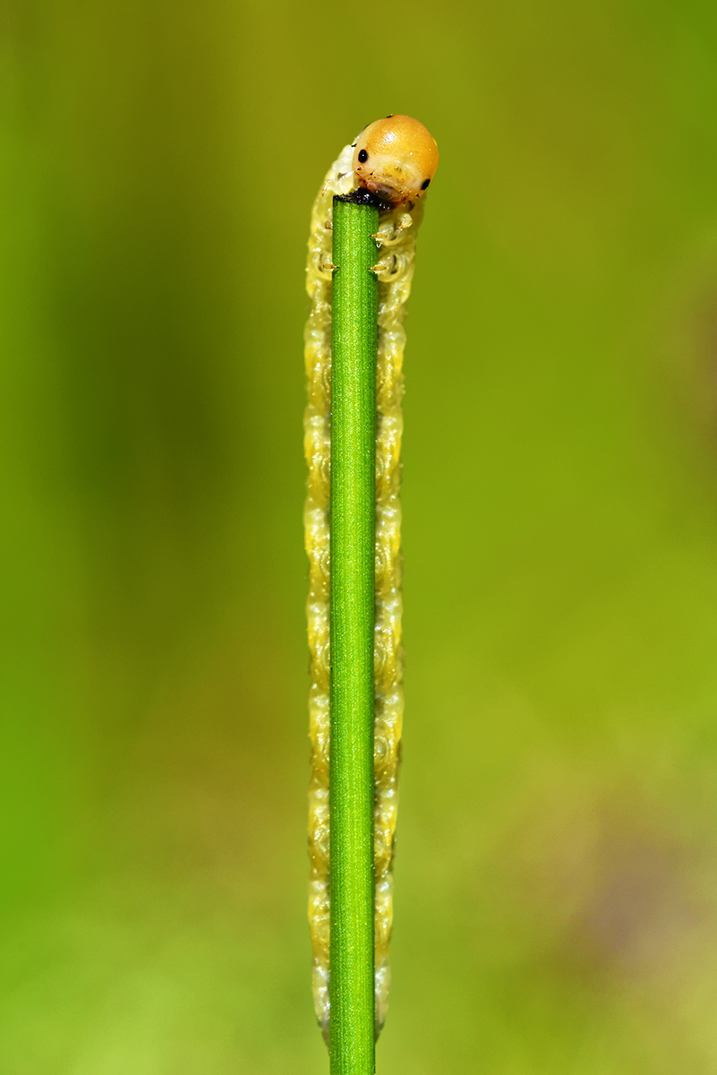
What is the real-world size of the sawfly larva at its longest?
1: 4.2 centimeters
2: 2.2 centimeters
2
From this photo, how wide is the sawfly larva?
0.2 centimeters
